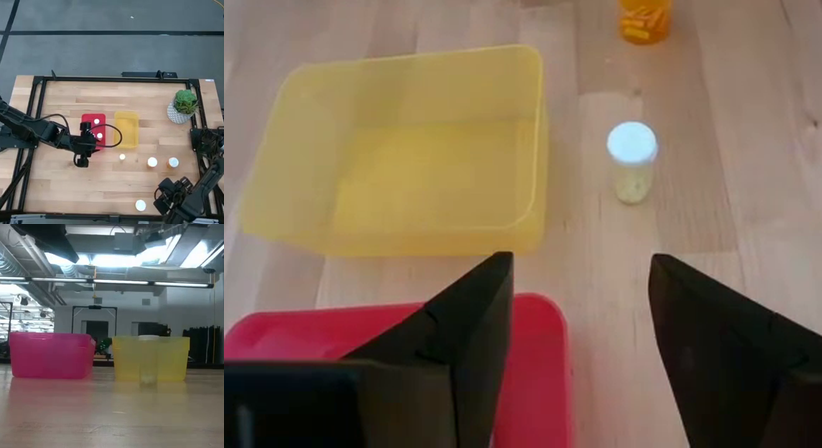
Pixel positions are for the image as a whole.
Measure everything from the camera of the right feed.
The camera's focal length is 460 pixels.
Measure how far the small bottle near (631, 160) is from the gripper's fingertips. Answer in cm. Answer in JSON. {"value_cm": 15.4}
